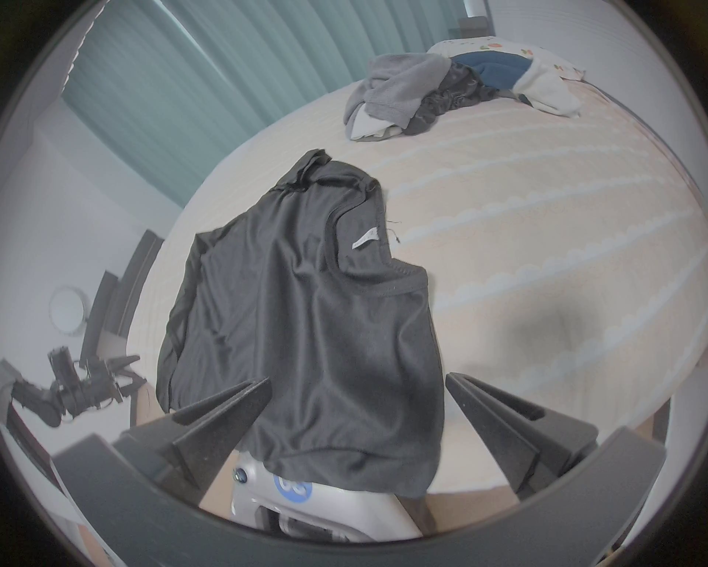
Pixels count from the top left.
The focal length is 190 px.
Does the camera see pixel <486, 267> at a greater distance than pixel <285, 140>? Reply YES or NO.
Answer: NO
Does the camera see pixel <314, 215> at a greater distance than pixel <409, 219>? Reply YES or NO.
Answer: YES
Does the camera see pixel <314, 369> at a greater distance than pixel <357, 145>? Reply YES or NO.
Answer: NO
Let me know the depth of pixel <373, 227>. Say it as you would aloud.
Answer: twenty-one centimetres
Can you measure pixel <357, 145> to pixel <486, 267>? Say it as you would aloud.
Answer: thirty-two centimetres
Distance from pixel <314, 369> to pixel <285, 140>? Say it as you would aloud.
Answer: seventy-three centimetres
